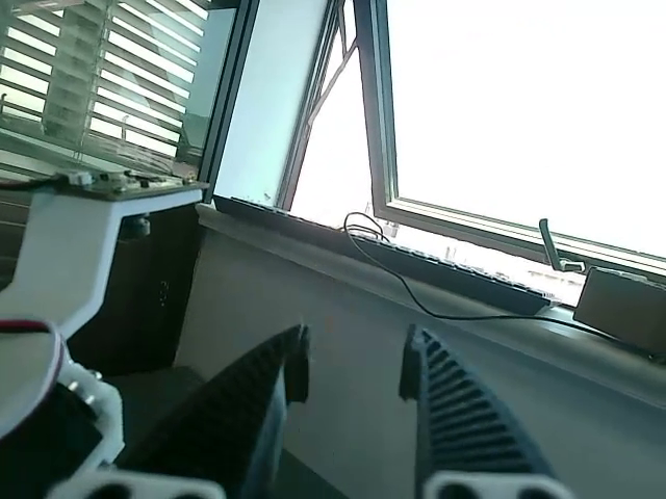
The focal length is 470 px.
How far is the spot at pixel (183,75) from where the picture was taken? Use a full sentence.
=> The spot at pixel (183,75) is at a depth of 678 mm.
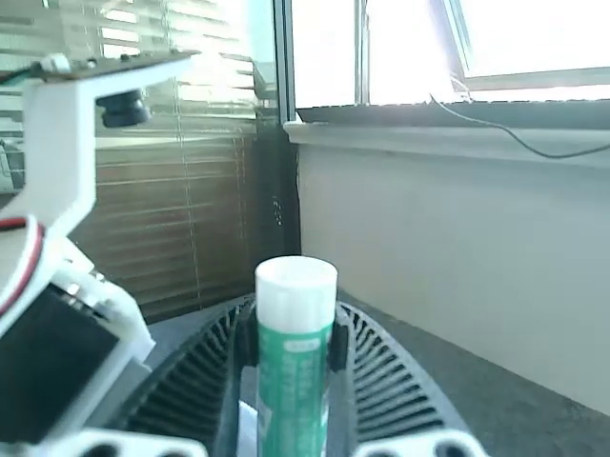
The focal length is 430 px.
How far is the spot at pixel (370,51) from where the picture was taken? Use a full sentence.
=> The spot at pixel (370,51) is at a depth of 743 mm.
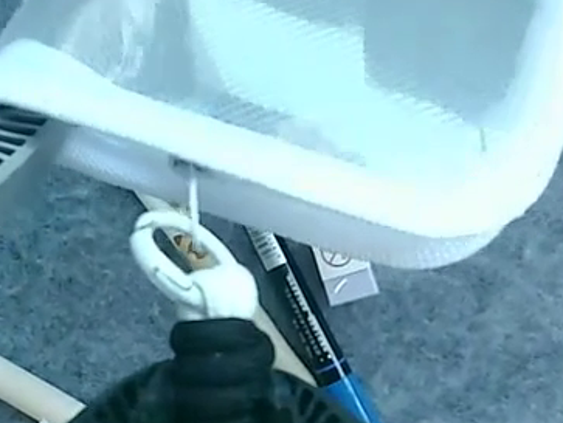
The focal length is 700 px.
How far is the spot at pixel (27,123) from where the picture was taken? Use a full sentence.
=> The spot at pixel (27,123) is at a depth of 159 mm.
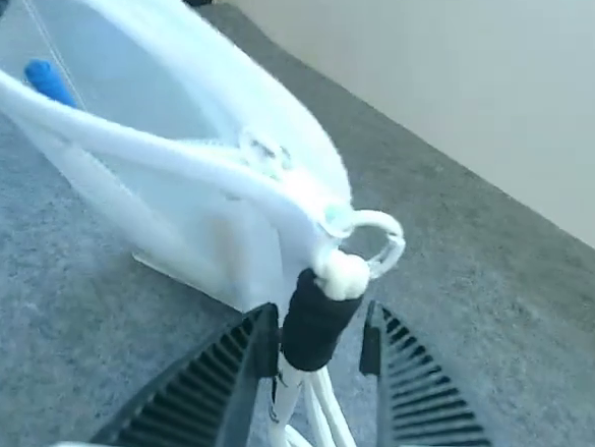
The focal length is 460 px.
How far is the spot at pixel (392,330) from where the picture was taken? Use a full sentence.
=> The spot at pixel (392,330) is at a depth of 117 mm.
